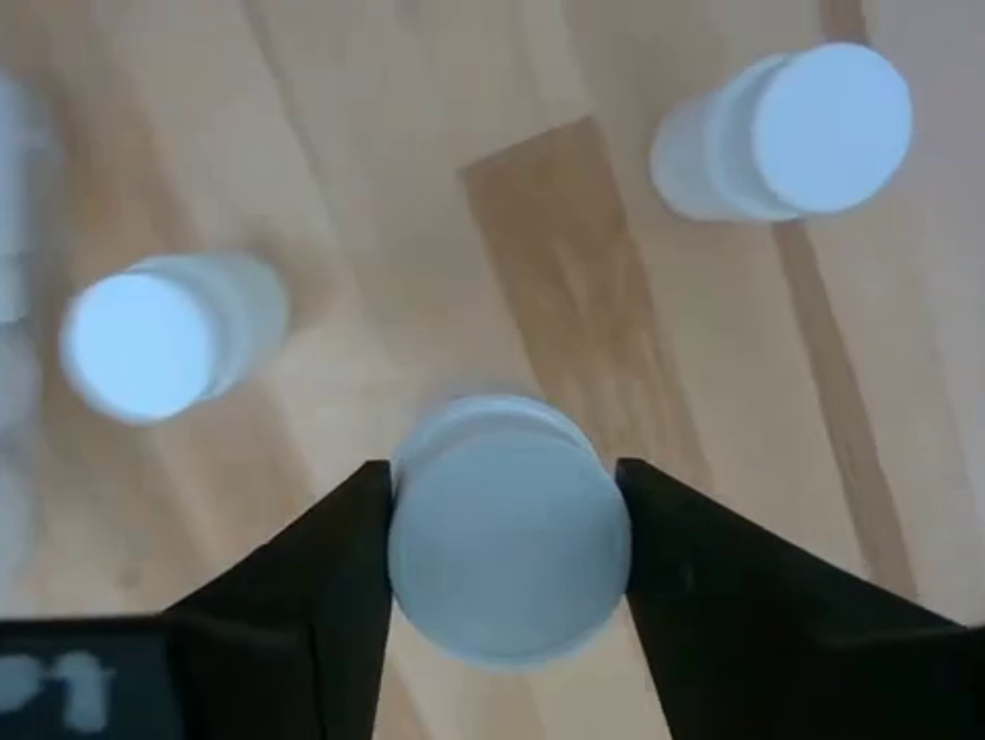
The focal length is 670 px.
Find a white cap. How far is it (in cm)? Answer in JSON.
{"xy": [833, 116], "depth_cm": 14.5}
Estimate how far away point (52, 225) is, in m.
0.217
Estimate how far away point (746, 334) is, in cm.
22.6
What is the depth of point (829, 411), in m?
0.232
